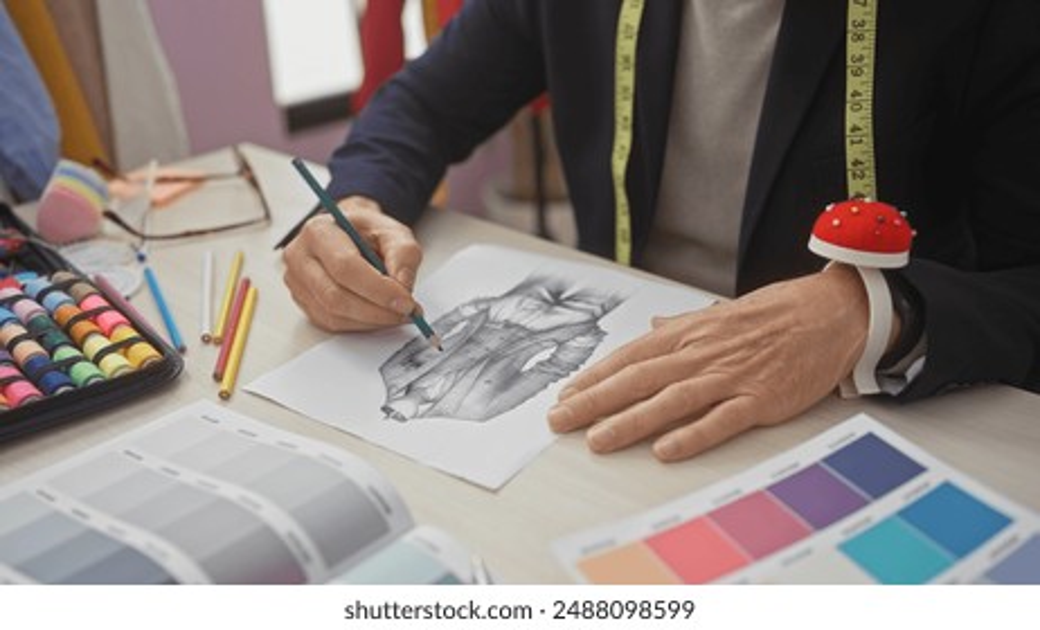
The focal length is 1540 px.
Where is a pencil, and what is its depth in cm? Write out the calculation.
Pixel: (361, 244)
Edge pixels: (293, 158), (442, 349)
Apparent span = sqrt((442 - 293)^2 + (349 - 158)^2) = 242 px
Actual span: about 16.2 cm
Distance from the camera = focal length * actual span / apparent span = 1540 * 16.2 / 242 = 103.1 cm
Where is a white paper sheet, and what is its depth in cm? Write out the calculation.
Pixel: (476, 363)
Edge pixels: (260, 394), (705, 295)
Apparent span = sqrt((705 - 260)^2 + (394 - 295)^2) = 456 px
Actual span: about 29.1 cm
Distance from the camera = focal length * actual span / apparent span = 1540 * 29.1 / 456 = 98.3 cm
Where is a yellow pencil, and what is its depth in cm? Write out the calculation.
Pixel: (237, 345)
Edge pixels: (223, 399), (255, 286)
Apparent span = sqrt((255 - 223)^2 + (399 - 286)^2) = 117 px
Actual span: about 7.8 cm
Distance from the camera = focal length * actual span / apparent span = 1540 * 7.8 / 117 = 102.7 cm
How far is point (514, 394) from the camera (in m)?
0.944
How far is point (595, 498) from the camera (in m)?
0.862
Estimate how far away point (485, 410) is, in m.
0.932
